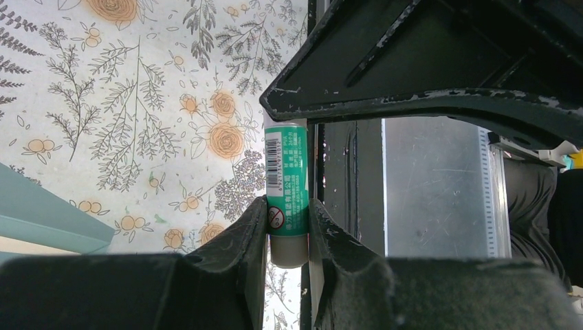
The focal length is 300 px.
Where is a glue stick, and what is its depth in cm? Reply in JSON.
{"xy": [286, 137], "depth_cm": 12.8}
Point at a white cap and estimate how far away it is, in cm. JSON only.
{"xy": [288, 247], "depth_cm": 12.9}
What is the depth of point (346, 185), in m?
0.426
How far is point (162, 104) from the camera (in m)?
0.298
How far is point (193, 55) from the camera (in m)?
0.323
